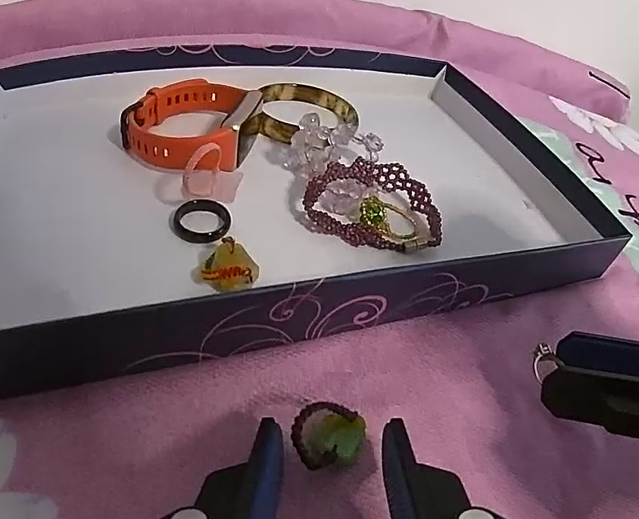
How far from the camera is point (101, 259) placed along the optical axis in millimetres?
152

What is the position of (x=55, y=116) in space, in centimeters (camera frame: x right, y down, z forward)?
(-13.7, -7.8, 20.8)

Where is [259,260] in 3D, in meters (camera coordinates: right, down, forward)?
(-0.022, 0.000, 0.168)

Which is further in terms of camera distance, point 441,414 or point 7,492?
point 441,414

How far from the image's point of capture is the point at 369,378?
0.14 m

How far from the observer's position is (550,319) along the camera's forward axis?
0.595 feet

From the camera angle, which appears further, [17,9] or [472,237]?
[17,9]

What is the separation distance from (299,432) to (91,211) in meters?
0.12

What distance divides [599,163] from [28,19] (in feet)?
1.46

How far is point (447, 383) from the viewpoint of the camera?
0.15 metres

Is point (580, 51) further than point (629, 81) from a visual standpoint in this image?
No

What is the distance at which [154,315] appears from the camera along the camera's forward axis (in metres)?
0.11

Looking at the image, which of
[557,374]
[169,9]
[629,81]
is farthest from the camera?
[629,81]

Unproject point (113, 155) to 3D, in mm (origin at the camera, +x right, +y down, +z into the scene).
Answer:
(-93, -49, 194)

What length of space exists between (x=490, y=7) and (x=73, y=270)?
0.44m

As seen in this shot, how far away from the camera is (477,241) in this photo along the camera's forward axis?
0.21 metres

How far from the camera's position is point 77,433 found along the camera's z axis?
10.9cm

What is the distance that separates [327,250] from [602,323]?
133 mm

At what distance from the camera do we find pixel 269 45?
0.836 feet

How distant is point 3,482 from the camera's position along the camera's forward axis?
0.304 feet

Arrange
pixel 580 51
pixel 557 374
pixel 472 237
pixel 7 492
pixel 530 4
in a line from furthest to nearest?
pixel 580 51
pixel 530 4
pixel 472 237
pixel 557 374
pixel 7 492

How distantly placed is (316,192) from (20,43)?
10.23 inches

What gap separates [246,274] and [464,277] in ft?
0.24
